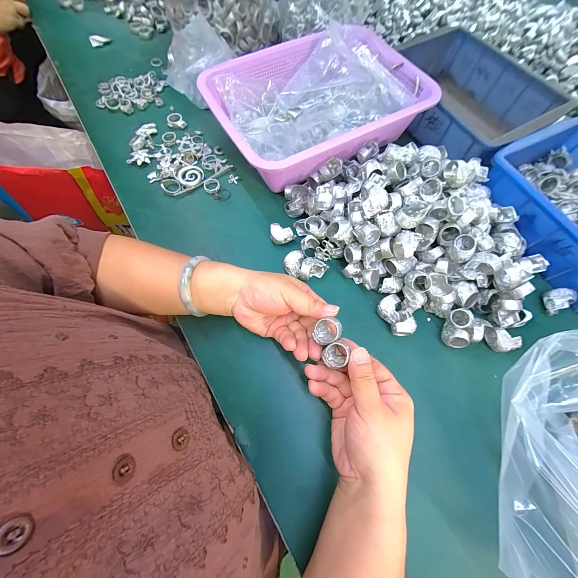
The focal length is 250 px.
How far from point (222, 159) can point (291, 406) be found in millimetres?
381

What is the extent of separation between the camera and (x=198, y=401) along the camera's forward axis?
0.672 ft

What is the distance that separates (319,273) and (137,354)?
22.1cm

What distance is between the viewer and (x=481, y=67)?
425mm

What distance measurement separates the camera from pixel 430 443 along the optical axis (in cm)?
26.4

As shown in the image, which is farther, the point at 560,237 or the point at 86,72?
the point at 86,72

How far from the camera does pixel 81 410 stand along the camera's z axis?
146 mm

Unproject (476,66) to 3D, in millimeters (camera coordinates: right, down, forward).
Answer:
(326, -386, 430)

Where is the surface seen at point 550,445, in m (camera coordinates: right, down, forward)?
(0.251, 0.150, 0.237)

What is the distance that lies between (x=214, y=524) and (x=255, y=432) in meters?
0.102

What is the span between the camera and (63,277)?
219 millimetres

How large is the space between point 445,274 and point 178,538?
1.070ft

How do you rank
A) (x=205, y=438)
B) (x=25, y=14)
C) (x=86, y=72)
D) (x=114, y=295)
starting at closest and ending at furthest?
(x=205, y=438)
(x=114, y=295)
(x=86, y=72)
(x=25, y=14)

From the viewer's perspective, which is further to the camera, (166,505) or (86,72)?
(86,72)

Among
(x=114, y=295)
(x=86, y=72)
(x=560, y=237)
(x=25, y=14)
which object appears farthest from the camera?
(x=25, y=14)

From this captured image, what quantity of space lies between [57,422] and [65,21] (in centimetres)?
86.9

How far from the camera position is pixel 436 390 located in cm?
28.1

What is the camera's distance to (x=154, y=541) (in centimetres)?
14.1

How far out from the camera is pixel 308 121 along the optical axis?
0.373 meters

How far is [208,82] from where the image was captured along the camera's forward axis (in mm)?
368

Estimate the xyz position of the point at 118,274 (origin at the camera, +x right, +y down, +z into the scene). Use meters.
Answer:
(-0.179, -0.015, 0.261)

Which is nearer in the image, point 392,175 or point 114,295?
point 114,295

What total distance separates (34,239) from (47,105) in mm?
739
